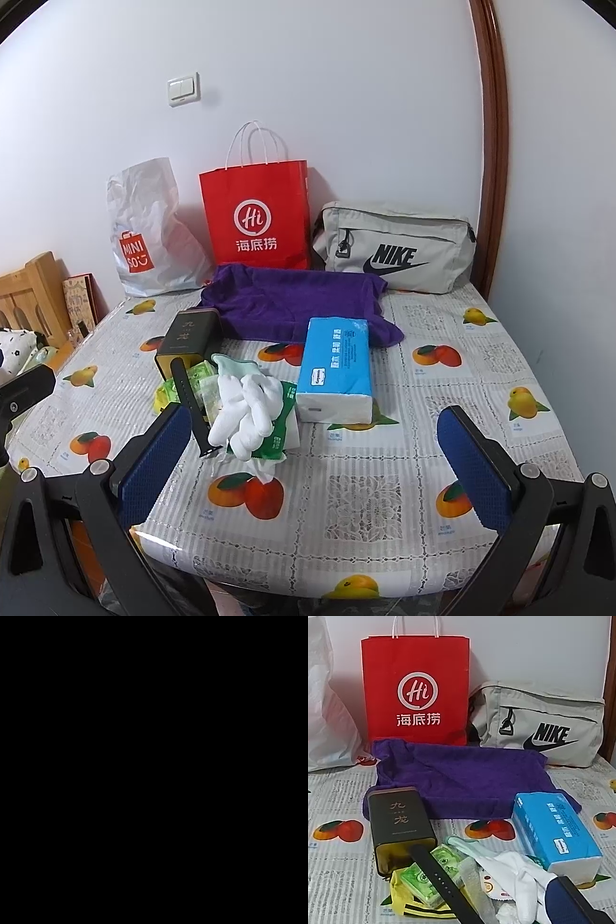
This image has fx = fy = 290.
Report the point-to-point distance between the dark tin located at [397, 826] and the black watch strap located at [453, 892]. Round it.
The distance is about 12 cm.
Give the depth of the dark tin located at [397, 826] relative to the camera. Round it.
36 cm or so.
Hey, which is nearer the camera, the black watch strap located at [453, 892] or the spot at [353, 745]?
The black watch strap located at [453, 892] is the nearer one.
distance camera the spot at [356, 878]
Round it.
Roughly 35 cm from the viewpoint.
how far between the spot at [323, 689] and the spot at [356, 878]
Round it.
Straight line: 35 cm.
